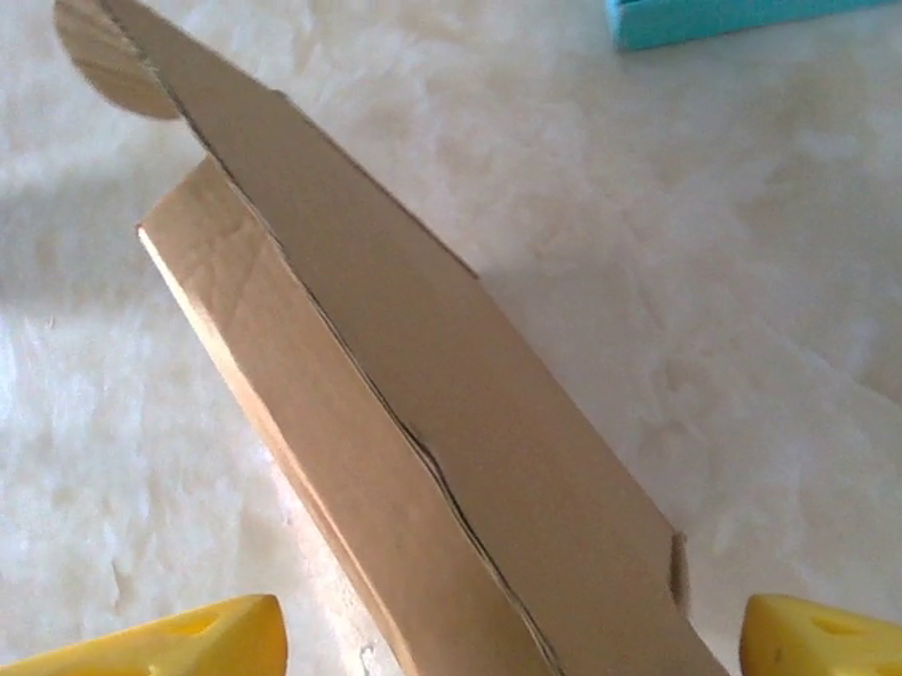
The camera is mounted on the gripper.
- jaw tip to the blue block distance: 28.4 cm.
